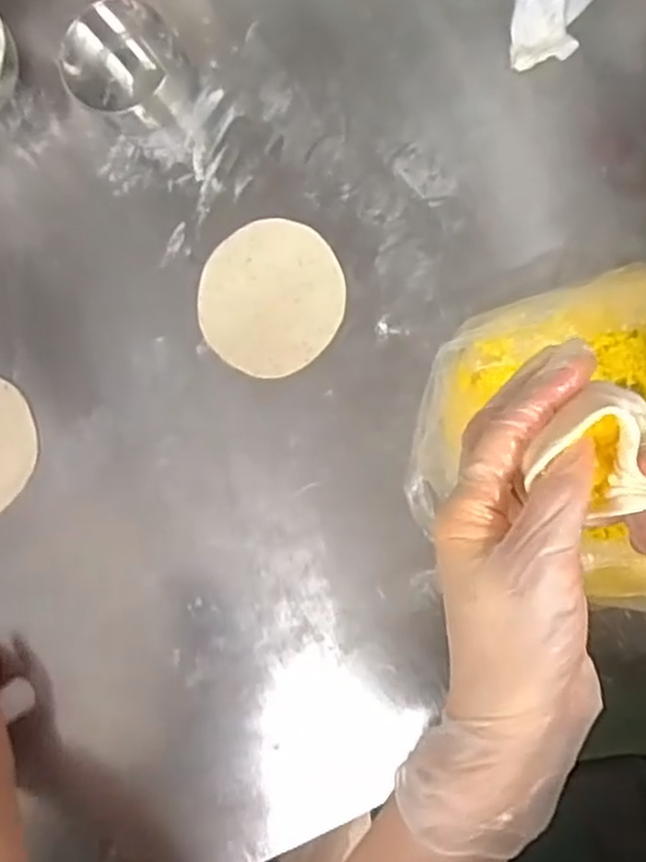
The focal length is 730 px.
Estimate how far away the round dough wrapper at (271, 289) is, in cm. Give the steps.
Edge pixels: (271, 217), (271, 379)
True size ≈ 13.4 cm
Size in pixels = 379 - 217 = 162 px
Distance = focal length * true size / size in pixels = 730 * 13.4 / 162 = 60.4 cm
